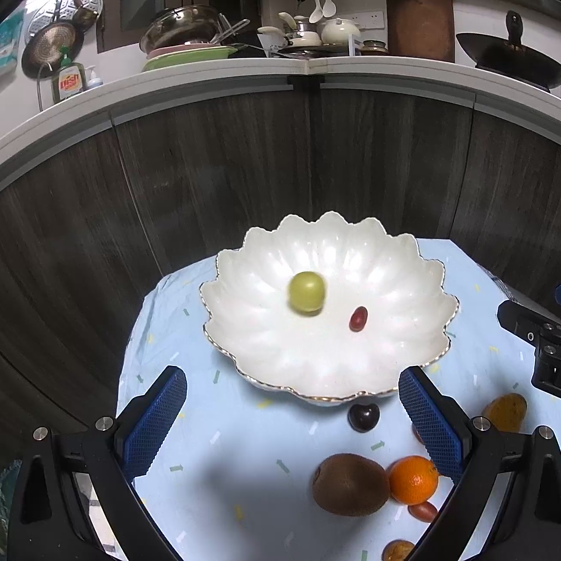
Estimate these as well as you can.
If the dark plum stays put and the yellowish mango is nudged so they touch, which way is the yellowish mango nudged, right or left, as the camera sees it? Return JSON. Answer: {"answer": "left"}
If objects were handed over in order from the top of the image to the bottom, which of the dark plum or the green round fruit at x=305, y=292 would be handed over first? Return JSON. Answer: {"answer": "the green round fruit"}
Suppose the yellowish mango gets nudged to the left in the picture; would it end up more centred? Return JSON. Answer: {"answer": "yes"}
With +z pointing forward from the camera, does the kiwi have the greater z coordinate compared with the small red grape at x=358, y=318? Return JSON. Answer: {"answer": "no"}
